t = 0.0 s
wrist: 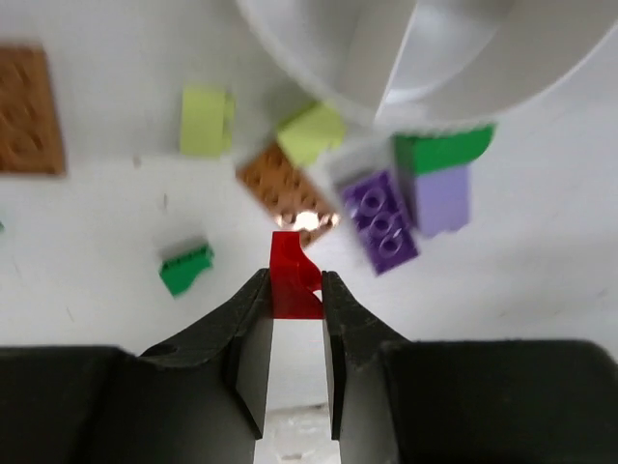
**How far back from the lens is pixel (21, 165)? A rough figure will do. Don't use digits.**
Nineteen centimetres

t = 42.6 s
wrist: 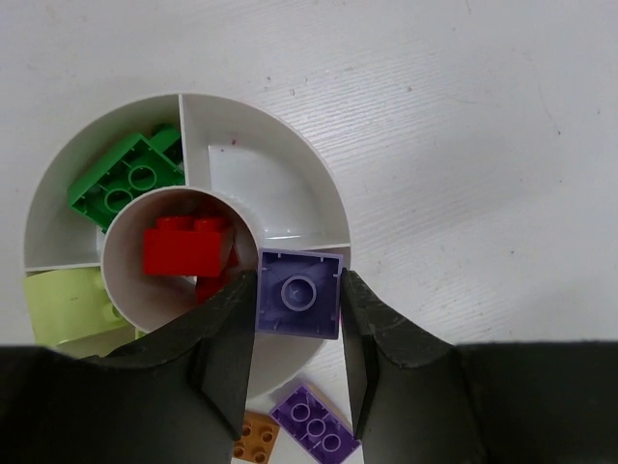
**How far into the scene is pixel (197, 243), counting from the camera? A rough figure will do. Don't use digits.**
Sixteen centimetres

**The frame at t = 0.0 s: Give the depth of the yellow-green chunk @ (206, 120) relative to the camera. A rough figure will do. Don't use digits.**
Eighteen centimetres

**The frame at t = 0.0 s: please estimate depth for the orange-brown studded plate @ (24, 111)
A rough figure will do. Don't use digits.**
Eighteen centimetres

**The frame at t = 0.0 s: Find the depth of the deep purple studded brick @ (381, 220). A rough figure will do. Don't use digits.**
Twenty-three centimetres

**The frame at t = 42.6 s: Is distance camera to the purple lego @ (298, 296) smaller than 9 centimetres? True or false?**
False

